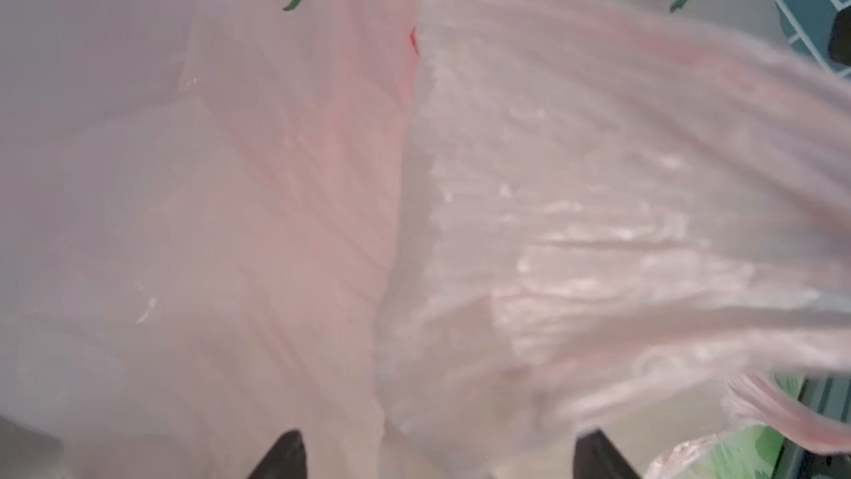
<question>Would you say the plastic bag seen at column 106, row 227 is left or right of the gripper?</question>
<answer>left</answer>
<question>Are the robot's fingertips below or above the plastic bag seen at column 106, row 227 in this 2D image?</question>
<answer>below</answer>
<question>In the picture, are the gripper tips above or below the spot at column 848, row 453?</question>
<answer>above</answer>
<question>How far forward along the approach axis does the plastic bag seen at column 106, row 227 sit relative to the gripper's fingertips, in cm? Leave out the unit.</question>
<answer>12</answer>
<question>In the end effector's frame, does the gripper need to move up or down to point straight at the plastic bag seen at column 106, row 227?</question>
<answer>down</answer>
